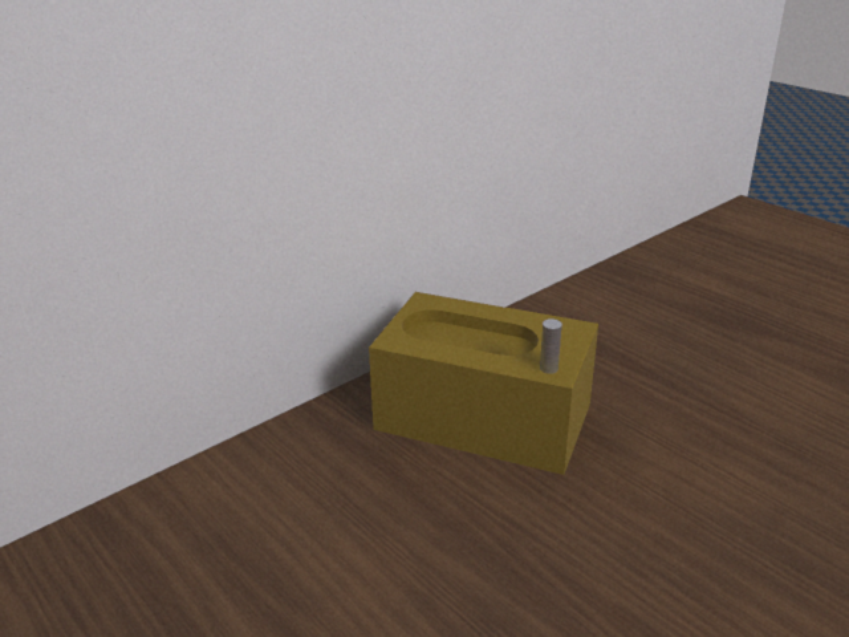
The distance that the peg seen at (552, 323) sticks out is 25 mm.
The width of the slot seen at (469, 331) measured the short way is 31 mm.
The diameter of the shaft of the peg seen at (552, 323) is 9 mm.
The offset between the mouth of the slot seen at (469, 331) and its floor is 8 mm.
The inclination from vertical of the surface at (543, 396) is 0 deg.
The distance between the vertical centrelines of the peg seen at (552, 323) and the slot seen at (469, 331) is 51 mm.
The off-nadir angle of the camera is 60 deg.
